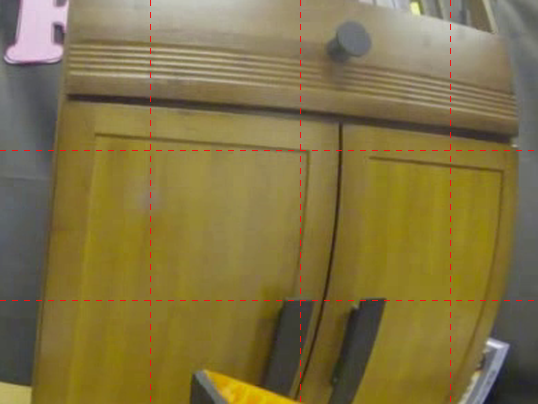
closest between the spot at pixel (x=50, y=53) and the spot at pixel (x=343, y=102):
spot at pixel (x=343, y=102)
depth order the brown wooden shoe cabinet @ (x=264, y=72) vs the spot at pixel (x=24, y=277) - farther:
spot at pixel (x=24, y=277)
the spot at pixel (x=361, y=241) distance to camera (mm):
407
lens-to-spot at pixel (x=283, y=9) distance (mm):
378
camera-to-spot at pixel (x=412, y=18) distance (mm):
429
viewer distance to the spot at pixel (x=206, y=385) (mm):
137
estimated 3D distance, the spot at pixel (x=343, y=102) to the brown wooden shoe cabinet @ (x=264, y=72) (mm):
83
